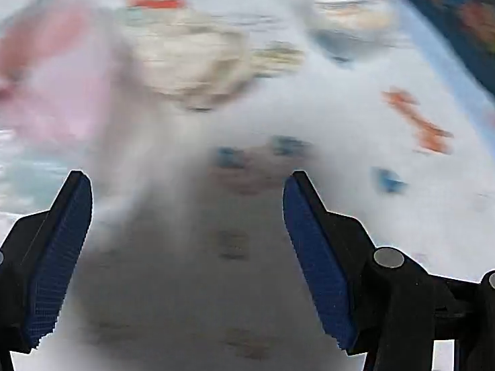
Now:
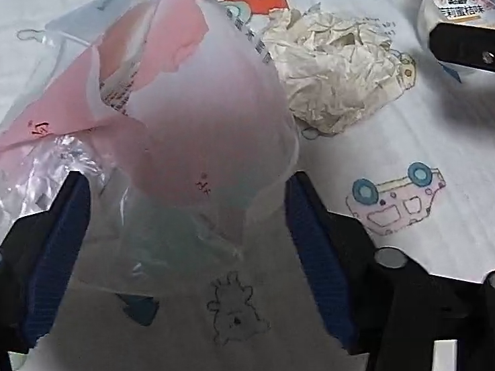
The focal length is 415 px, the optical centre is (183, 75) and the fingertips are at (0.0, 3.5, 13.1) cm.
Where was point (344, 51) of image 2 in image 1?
[197, 38]
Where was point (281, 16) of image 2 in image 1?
[169, 15]
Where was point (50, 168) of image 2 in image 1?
out of view
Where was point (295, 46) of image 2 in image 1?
[162, 37]
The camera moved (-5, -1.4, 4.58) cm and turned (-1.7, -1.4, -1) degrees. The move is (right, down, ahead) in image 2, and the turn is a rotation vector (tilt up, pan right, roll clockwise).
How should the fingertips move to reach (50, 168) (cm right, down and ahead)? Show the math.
Match in image 1: out of view, so can't triangulate
Depth ~ 12.4 cm
Right of the camera ~ -4.2 cm
Down from the camera ~ 2.9 cm
Offset = (right, down, depth) - fingertips = (-4.2, 2.9, 12.4) - (0.0, 3.5, 13.1) = (-4.2, -0.6, -0.7) cm
If I closed now, would that point be between the fingertips? maybe
